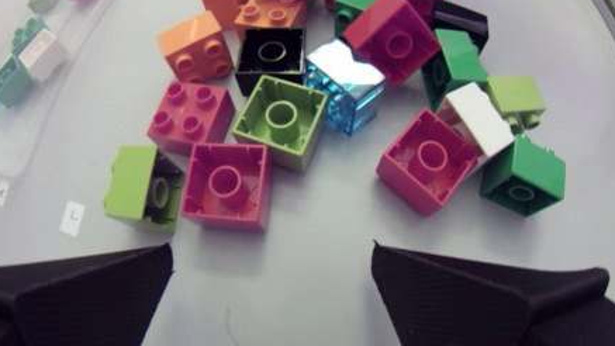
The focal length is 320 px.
the depth at the pink square brick at 225,184? In mm, please. Roughly is fine. Around 128 millimeters.
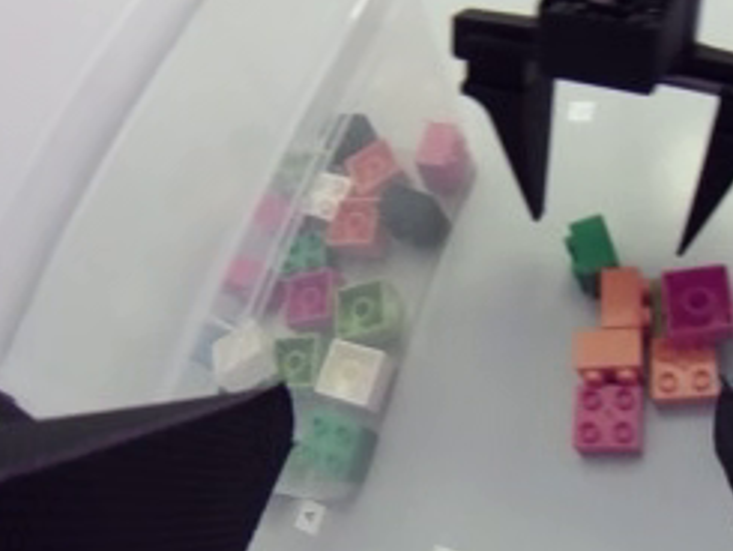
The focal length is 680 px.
the depth at pixel 237,274? In mm, please. Roughly is fine. Around 229 millimeters.
